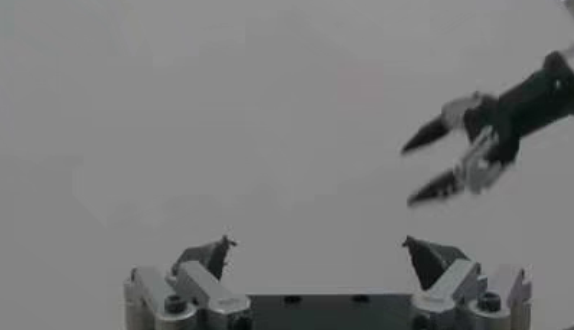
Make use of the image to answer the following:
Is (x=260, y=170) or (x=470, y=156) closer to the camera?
(x=470, y=156)

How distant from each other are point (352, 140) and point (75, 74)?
1.335 ft

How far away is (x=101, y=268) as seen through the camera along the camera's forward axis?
0.655 meters

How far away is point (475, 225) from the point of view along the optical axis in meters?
0.675

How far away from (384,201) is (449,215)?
9.5 cm

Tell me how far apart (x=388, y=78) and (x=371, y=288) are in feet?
0.996

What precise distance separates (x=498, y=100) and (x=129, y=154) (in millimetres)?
482

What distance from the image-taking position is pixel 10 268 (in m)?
0.651

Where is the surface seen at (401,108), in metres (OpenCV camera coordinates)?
(0.170, -0.083, 0.696)

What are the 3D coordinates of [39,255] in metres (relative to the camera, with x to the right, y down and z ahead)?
(-0.336, 0.123, 0.653)

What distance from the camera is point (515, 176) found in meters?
0.688

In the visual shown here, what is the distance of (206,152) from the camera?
2.224ft

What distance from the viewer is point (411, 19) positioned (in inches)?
27.74

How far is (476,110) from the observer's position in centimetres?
45.3

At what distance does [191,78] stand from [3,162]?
283mm

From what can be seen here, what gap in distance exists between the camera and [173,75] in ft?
2.233

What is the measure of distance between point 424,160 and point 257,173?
0.243 meters

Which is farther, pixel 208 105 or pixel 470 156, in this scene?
pixel 208 105

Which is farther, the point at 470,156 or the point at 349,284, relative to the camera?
the point at 349,284

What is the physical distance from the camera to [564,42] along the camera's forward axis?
28.26 inches

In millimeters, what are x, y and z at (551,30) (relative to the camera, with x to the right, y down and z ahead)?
(413, -209, 719)
